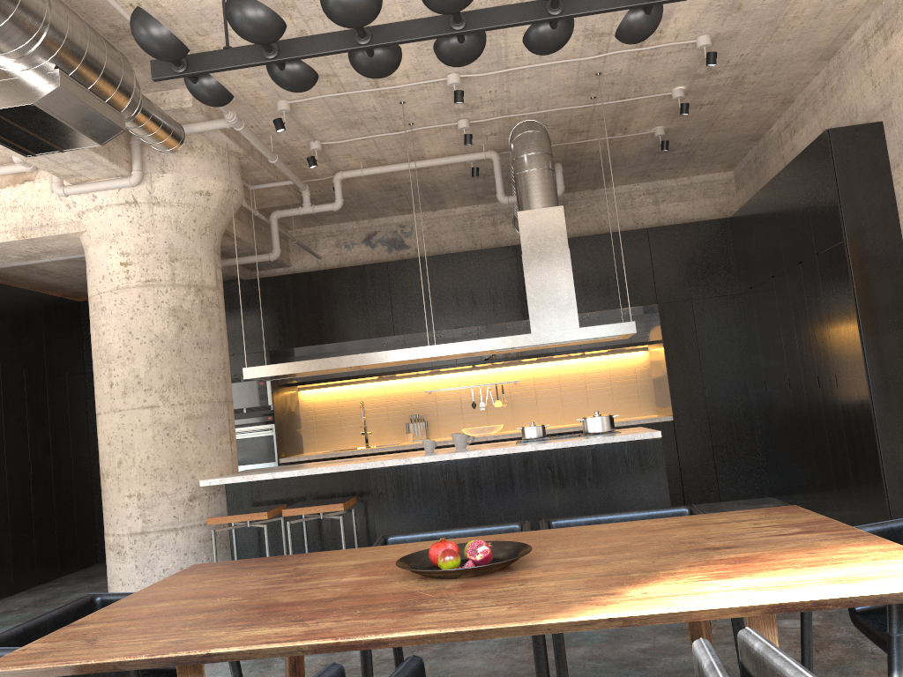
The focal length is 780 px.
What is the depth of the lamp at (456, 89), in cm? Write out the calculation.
Edges: (452, 73), (459, 104)
Real span ≈ 24.2 cm
Span in pixels = √((459 - 452)² + (104 - 73)²) = 32 px
Distance = focal length × real span / span in pixels = 780 × 24.2 / 32 = 589.9 cm
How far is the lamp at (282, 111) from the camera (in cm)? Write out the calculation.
Edges: (282, 99), (284, 123)
Real span ≈ 18.3 cm
Span in pixels = √((284 - 282)² + (123 - 99)²) = 24 px
Distance = focal length × real span / span in pixels = 780 × 18.3 / 24 = 594.8 cm
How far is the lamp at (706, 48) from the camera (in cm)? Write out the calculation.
Edges: (701, 35), (713, 67)
Real span ≈ 24.9 cm
Span in pixels = √((713 - 701)² + (67 - 35)²) = 34 px
Distance = focal length × real span / span in pixels = 780 × 24.9 / 34 = 571.2 cm
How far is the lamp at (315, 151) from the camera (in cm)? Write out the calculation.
Edges: (316, 139), (312, 168)
Real span ≈ 26.1 cm
Span in pixels = √((316 - 312)² + (168 - 139)²) = 29 px
Distance = focal length × real span / span in pixels = 780 × 26.1 / 29 = 702.0 cm
